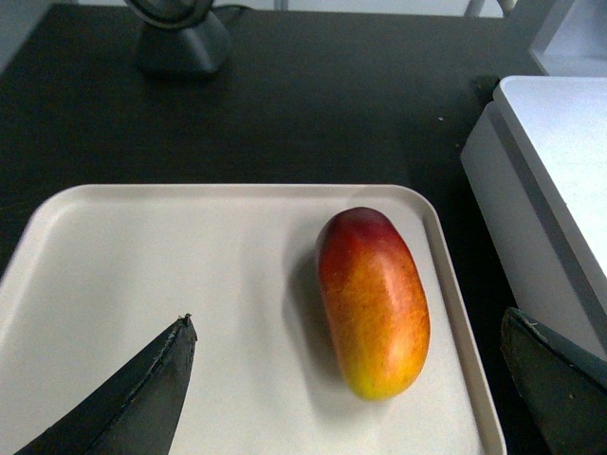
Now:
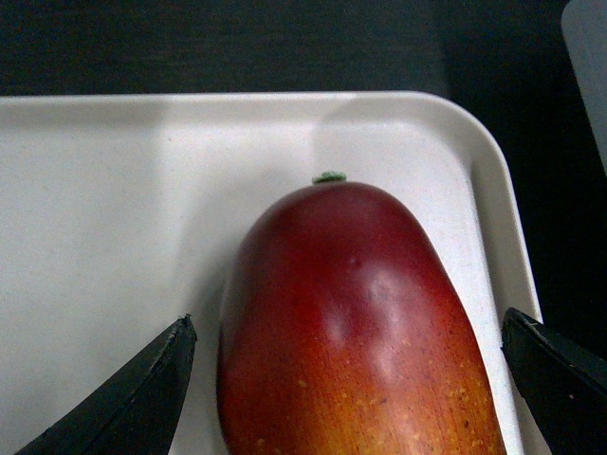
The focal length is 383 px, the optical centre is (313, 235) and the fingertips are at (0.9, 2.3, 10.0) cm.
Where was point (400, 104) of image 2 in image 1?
[388, 190]
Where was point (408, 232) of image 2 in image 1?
[389, 225]
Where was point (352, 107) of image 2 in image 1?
[364, 191]
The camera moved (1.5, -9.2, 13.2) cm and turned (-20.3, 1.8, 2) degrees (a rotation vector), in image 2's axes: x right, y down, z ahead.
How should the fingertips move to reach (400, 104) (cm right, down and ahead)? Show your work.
Match in image 1: (388, 190)
Lens distortion: small
Corrected for the turn = (388, 190) rotated by (20.3, -1.8, -2) degrees = (379, 38)
Disparity in y = 38 - 104 = -66 px
Pixels from centre = 38 - 235 = -197 px
Depth = (focal length × move down - pixels from centre × move ahead) / disparity = (383 × (-9.2) - (-197) × 13.2) / (-66) = (-3523.6 - (-2600.4)) / (-66) = -923.2 / (-66) = 14.0 cm
Right of the camera = (x - centre x) × depth / focal length = (400 - 313) × 14.0 / 383 = 3.2 cm
Down from the camera = (y - centre y) × depth / focal length = (104 - 235) × 14.0 / 383 = -4.8 cm
From the fingertips = (right, down, depth) - fingertips = (3.2, -4.8, 14.0) - (0.9, 2.3, 10.0) = (2.3, -7.1, 4.0) cm
Would closing now pinch that exact spot? no
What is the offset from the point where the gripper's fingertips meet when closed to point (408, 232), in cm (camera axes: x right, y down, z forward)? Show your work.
Match in image 1: (389, 225)
Lens distortion: small
Corrected for the turn = (389, 225) rotated by (20.3, -1.8, -2) degrees = (379, 80)
Disparity in y = 80 - 232 = -152 px
Pixels from centre = 80 - 235 = -155 px
Depth = (focal length × move down - pixels from centre × move ahead) / disparity = (383 × (-9.2) - (-155) × 13.2) / (-152) = (-3523.6 - (-2046)) / (-152) = -1477.6 / (-152) = 9.7 cm
Right of the camera = (x - centre x) × depth / focal length = (408 - 313) × 9.7 / 383 = 2.4 cm
Down from the camera = (y - centre y) × depth / focal length = (232 - 235) × 9.7 / 383 = -0.1 cm
From the fingertips = (right, down, depth) - fingertips = (2.4, -0.1, 9.7) - (0.9, 2.3, 10.0) = (1.5, -2.4, -0.3) cm
Would closing now pinch that exact spot? no
